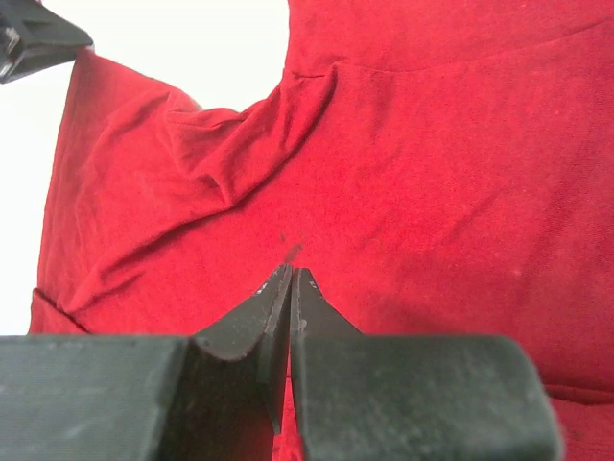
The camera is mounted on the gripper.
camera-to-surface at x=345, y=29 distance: 23 cm.
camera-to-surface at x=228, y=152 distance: 28 cm.
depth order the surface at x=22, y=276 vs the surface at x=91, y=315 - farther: The surface at x=22, y=276.
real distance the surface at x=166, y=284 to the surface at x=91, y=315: 15 cm.
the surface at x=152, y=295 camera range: 34 cm.
